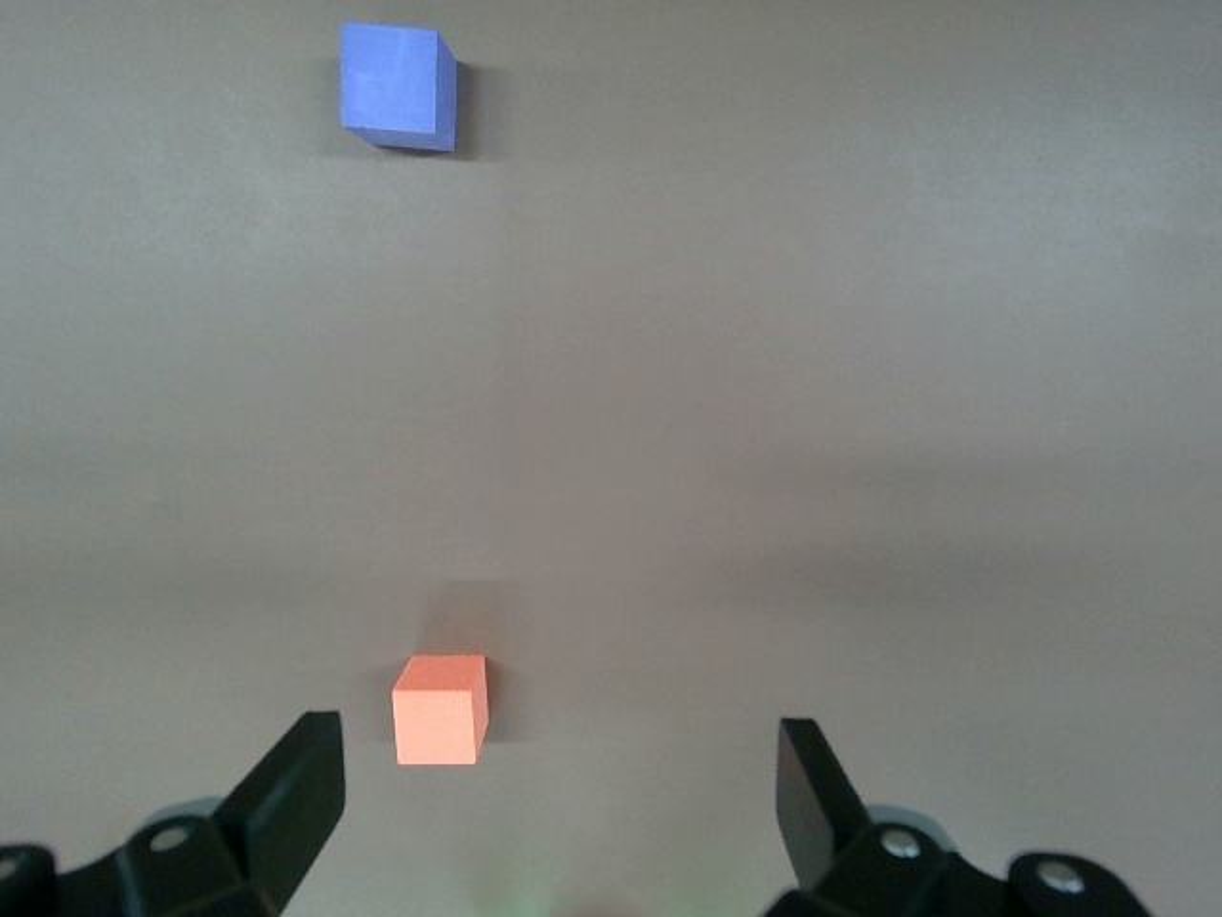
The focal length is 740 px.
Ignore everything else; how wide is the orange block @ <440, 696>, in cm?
7.3 centimeters
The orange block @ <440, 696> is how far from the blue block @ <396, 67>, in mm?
434 millimeters
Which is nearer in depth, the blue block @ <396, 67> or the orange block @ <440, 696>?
the blue block
